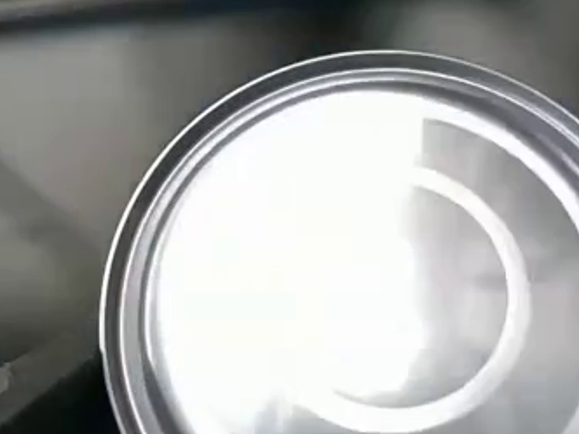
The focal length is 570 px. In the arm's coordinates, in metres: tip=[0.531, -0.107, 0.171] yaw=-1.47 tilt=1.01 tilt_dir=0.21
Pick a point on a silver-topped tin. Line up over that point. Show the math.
Silver-topped tin: pixel (396, 286)
Where the gripper would land: (381, 319)
Gap right in the image: about 0.004 m
Gap up in the image: about -0.001 m
Image right, in the arm's axes = (cos(yaw), sin(yaw)) = (cos(-1.47), sin(-1.47)) = (0.101, -0.995)
Image up, in the arm's axes = (-sin(yaw), cos(yaw)) = (0.995, 0.101)
Move = gap right * image right + gap up * image up = 0.004 * (0.101, -0.995) + (-0.001) * (0.995, 0.101) = (-0.001, -0.004) m
Target = tip + move = (0.531, -0.107) + (-0.001, -0.004) = (0.530, -0.111) m
Distance to move = sqrt((-0.001)^2 + (-0.004)^2) = 0.004 m
Lined up already (within 0.02 m)? 0.004 < 0.02, so yes
